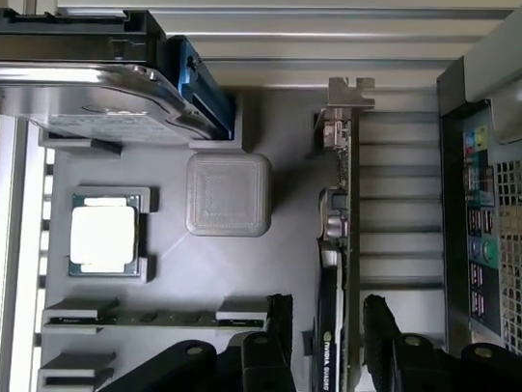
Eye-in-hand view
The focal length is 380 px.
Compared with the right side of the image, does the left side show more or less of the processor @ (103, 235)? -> More.
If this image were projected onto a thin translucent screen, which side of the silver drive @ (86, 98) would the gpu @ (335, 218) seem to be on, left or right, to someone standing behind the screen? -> Left.
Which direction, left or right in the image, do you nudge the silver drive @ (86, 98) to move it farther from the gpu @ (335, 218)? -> Left.
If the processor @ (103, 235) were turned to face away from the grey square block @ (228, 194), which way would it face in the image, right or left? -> Left.
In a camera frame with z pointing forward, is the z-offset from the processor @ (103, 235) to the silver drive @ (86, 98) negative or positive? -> Negative.
